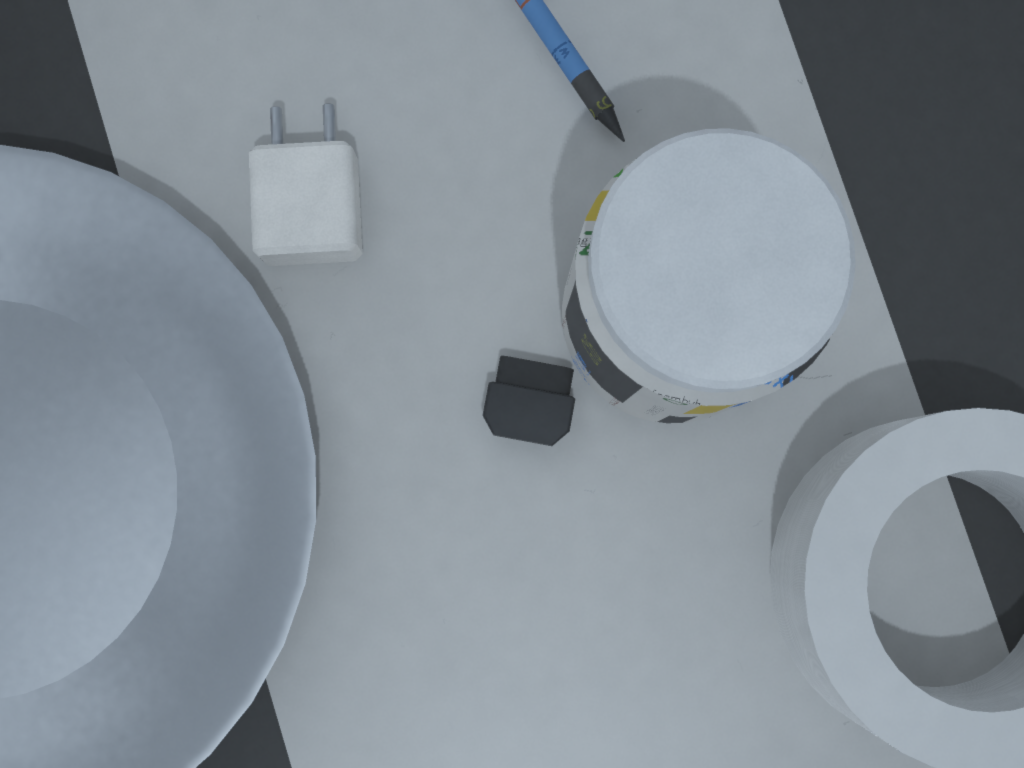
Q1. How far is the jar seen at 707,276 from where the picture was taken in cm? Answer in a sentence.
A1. It's 31.4 cm away.

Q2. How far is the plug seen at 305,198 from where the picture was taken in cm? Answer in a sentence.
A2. It's 40.0 cm away.

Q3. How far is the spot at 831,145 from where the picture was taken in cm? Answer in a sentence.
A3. It's 42.8 cm away.

